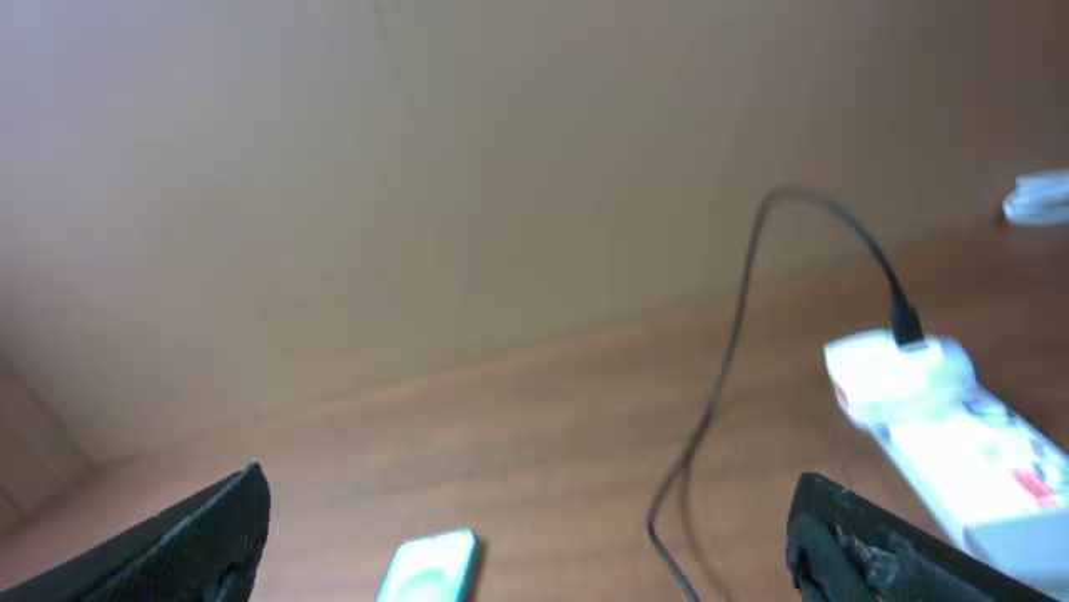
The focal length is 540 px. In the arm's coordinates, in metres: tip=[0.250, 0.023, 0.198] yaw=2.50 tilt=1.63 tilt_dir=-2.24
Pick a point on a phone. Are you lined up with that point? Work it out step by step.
Phone: at (431, 567)
Going straight down, the gripper lands: below the picture
Error right in the picture ≈ -0.155 m
Error up in the picture ≈ 0.215 m
Picture right, in the arm's axes = (cos(yaw), sin(yaw)) = (cos(2.50), sin(2.50)) = (-0.801, 0.598)
Picture up, in the arm's axes = (-sin(yaw), cos(yaw)) = (-0.598, -0.801)
Move = error right × picture right + error up × picture up = -0.155 × (-0.801, 0.598) + 0.215 × (-0.598, -0.801) = (-0.004, -0.265) m
Goal = tip + move = (0.250, 0.023) + (-0.004, -0.265) = (0.246, -0.242) m
Length of the move = √((-0.004)² + (-0.265)²) = 0.265 m
Lined up (within 0.02 m)? 0.265 ≥ 0.02, so no
